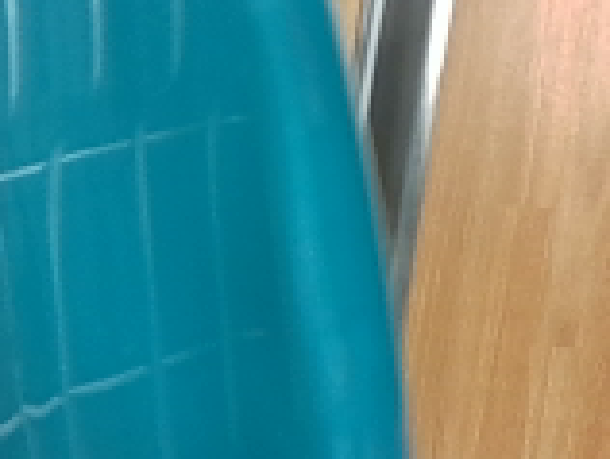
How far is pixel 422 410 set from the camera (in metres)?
0.457

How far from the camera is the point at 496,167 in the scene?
0.446 meters

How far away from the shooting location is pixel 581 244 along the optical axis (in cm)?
46.2

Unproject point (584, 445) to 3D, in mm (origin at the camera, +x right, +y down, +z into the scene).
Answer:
(111, 86, 479)

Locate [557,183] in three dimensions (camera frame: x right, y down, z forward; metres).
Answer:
(0.097, -0.018, 0.455)

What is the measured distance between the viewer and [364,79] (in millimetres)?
340

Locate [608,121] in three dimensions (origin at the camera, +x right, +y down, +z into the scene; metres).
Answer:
(0.116, -0.042, 0.456)

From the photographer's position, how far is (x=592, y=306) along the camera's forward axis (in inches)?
18.45

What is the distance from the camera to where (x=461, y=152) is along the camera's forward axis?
44.1 centimetres

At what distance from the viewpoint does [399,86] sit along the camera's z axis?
32.0 cm

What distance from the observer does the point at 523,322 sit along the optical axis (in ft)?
1.514

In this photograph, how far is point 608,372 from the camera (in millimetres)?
476
